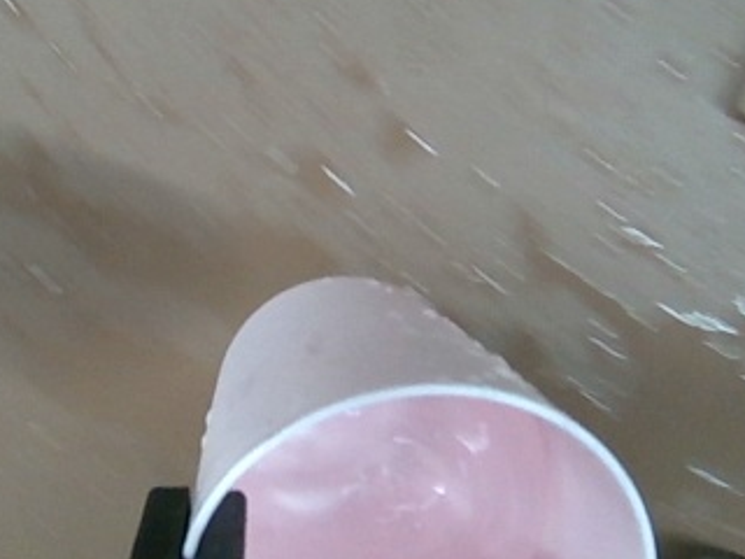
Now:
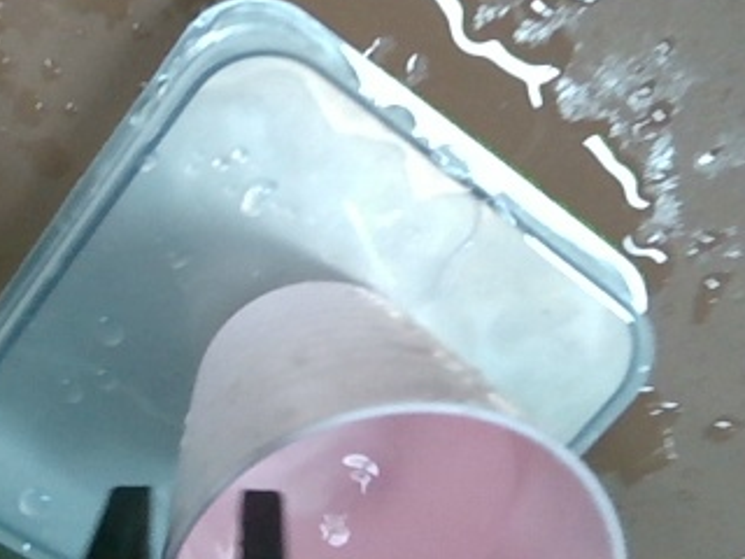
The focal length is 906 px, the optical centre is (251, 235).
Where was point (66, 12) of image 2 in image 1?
out of view
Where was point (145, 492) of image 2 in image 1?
on the gripper
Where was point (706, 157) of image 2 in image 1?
out of view
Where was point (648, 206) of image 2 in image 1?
out of view
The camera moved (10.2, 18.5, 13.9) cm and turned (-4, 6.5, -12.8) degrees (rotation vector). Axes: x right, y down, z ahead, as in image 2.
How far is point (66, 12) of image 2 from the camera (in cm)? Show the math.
In image 1: out of view, so can't triangulate
Depth ≈ 22.8 cm
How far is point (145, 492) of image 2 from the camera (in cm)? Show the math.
In image 1: it moves with the camera, so can't triangulate
Depth ≈ 15.9 cm
